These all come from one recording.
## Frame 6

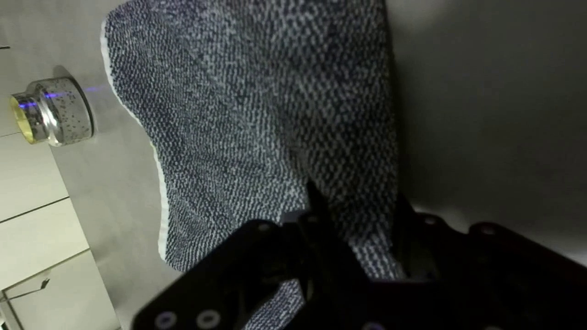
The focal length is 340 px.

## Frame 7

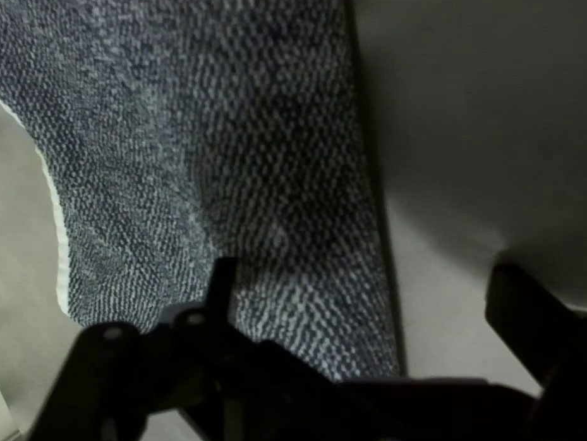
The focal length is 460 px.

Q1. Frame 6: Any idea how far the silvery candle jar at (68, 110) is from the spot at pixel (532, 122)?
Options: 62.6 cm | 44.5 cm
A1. 44.5 cm

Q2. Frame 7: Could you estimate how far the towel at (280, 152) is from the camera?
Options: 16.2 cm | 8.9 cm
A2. 16.2 cm

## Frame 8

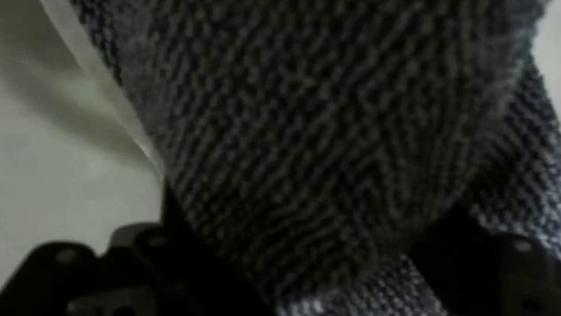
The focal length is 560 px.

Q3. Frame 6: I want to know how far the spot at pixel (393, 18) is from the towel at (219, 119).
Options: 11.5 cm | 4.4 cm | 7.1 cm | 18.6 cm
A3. 11.5 cm

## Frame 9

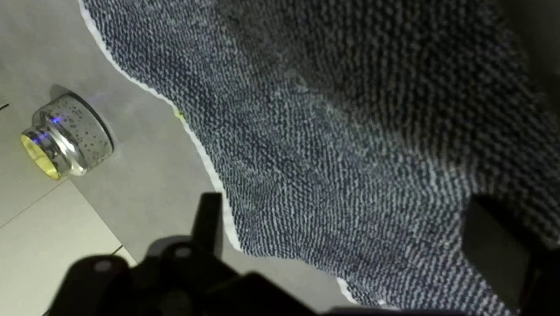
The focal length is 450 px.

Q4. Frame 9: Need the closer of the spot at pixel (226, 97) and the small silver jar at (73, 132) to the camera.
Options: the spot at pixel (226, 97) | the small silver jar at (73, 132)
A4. the spot at pixel (226, 97)

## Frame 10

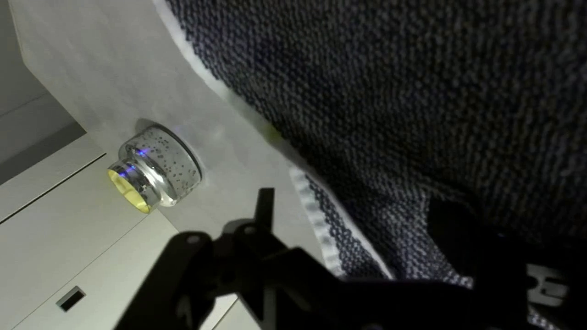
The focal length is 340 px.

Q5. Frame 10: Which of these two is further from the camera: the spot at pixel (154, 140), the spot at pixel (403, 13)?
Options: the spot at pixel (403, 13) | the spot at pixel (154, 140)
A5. the spot at pixel (154, 140)

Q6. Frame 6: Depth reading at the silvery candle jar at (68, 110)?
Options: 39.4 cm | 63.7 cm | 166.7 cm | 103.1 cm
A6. 39.4 cm

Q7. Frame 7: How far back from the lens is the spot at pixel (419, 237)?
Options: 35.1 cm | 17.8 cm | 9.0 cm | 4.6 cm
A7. 17.8 cm

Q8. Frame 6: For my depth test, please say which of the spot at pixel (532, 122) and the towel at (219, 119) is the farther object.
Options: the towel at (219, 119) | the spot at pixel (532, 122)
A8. the towel at (219, 119)

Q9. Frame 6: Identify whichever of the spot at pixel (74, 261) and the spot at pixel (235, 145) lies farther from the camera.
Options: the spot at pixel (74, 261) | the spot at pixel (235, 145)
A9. the spot at pixel (74, 261)

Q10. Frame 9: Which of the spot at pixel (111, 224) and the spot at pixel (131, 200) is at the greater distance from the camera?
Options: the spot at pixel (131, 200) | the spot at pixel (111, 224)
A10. the spot at pixel (111, 224)

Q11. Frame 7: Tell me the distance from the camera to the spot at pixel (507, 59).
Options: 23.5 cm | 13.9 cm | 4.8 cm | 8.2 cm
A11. 13.9 cm

